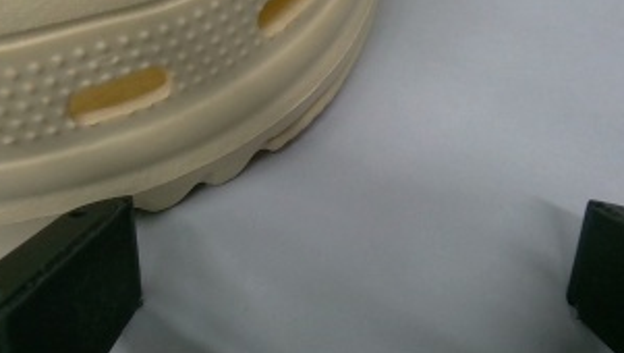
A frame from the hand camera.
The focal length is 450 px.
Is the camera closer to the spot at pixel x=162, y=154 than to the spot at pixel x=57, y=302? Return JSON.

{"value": false}

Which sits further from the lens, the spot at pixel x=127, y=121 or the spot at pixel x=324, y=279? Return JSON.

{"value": "spot at pixel x=324, y=279"}

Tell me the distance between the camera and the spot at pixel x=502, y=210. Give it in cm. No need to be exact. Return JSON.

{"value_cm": 11}

